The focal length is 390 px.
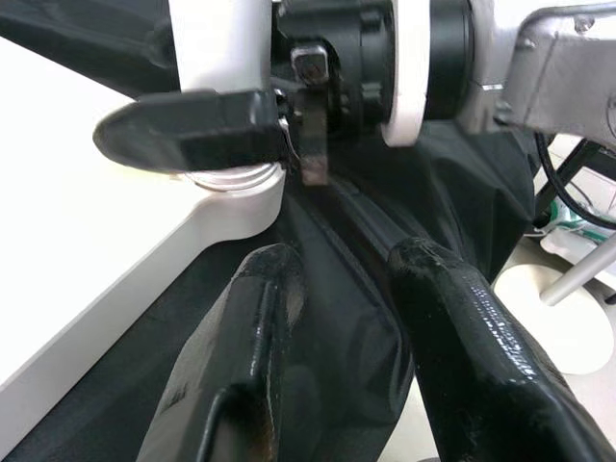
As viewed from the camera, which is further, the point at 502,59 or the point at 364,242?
the point at 364,242

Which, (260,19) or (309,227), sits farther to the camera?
(309,227)

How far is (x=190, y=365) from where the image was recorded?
61mm

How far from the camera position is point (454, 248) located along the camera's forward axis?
0.27 meters

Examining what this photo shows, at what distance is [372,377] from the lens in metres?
0.21

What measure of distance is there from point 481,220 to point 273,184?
0.18 meters

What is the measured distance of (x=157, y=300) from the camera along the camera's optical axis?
0.631 ft

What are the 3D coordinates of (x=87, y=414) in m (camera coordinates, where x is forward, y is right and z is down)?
(0.160, -0.093, 0.076)

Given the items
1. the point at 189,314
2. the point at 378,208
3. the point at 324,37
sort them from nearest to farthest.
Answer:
the point at 324,37 → the point at 189,314 → the point at 378,208

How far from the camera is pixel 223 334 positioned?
62mm

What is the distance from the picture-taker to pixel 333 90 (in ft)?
0.41

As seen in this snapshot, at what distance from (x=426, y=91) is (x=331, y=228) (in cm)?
14.2

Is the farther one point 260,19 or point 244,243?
point 244,243

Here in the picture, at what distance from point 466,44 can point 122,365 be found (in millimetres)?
185

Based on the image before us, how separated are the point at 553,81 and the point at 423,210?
0.488 ft

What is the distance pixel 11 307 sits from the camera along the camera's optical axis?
13.0 centimetres

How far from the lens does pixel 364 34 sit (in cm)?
11.7

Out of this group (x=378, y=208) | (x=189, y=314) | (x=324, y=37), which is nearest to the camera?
(x=324, y=37)

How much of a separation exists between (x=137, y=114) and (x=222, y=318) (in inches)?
3.72

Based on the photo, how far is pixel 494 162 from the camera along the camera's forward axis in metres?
0.29

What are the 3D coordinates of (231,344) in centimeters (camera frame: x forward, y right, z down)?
(6.0, -1.2, 1.8)

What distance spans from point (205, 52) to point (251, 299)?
3.97 inches

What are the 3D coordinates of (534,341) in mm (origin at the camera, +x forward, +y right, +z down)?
(61, 35, 17)
